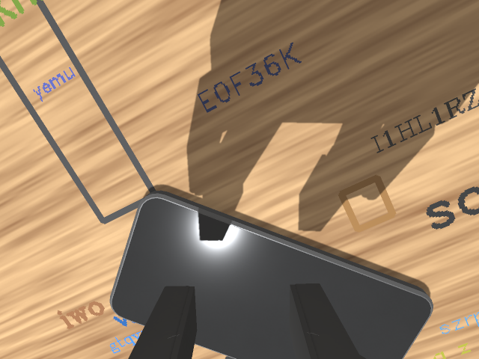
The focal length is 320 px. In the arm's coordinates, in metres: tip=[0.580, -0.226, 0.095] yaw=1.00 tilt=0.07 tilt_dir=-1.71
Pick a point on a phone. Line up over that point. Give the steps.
Phone: at (256, 283)
Where the gripper would land: (246, 255)
Error right in the picture ≈ 0.005 m
Error up in the picture ≈ -0.016 m
Picture right, in the arm's axes = (cos(yaw), sin(yaw)) = (cos(1.00), sin(1.00)) = (0.540, 0.841)
Picture up, in the arm's axes = (-sin(yaw), cos(yaw)) = (-0.841, 0.540)
Move = error right * picture right + error up * picture up = 0.005 * (0.540, 0.841) + (-0.016) * (-0.841, 0.540) = (0.016, -0.004) m
Target = tip + move = (0.580, -0.226) + (0.016, -0.004) = (0.596, -0.230) m
Length of the move = sqrt(0.016^2 + (-0.004)^2) = 0.016 m
Lined up already (within 0.02 m)? 0.016 < 0.02, so yes
